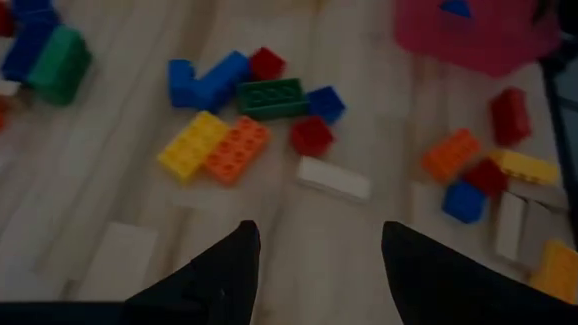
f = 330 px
> To get to the orange block at column 243, row 144 in this view, which way must the red block at column 511, row 123 slide, left or right?
A. right
B. left
B.
> Versus the red block at column 511, row 123, is the small blue brick at column 327, row 106 further right or further left in the image?
A. right
B. left
B.
> Is the orange block at column 243, row 144 too wide to fit in a gripper that opens to 2 cm?
A. Yes
B. No
A.
